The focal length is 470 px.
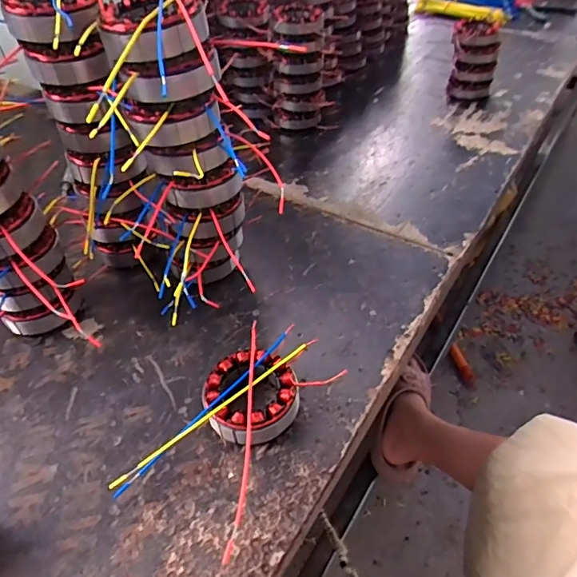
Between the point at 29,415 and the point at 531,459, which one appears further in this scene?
the point at 531,459

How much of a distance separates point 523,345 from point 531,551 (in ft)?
2.334

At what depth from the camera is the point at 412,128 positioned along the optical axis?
2.858ft

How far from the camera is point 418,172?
2.472 ft

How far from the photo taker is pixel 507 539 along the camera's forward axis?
549 millimetres

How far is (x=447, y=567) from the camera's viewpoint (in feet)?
2.732

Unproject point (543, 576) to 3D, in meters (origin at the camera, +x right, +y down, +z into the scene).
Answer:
(0.263, 0.298, 0.487)

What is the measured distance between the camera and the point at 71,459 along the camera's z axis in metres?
0.428

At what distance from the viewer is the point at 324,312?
0.545 metres

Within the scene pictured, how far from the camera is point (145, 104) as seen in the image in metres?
0.421

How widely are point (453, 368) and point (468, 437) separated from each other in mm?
437

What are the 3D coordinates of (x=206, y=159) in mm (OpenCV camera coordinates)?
(-80, -127, 462)

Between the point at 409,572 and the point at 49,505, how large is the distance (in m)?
0.678

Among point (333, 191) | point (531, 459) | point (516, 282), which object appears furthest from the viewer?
point (516, 282)

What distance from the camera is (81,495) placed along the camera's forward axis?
15.89 inches

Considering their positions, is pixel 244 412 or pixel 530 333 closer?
pixel 244 412

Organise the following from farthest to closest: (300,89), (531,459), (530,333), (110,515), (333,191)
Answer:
1. (530,333)
2. (300,89)
3. (333,191)
4. (531,459)
5. (110,515)

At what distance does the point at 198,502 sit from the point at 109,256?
13.51 inches

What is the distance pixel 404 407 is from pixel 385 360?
331mm

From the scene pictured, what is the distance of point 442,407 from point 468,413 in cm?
5.5

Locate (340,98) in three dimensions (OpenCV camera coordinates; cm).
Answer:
(11.5, -41.7, 103.4)

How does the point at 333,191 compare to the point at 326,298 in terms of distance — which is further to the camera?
the point at 333,191

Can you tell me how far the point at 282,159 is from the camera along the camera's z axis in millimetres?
865
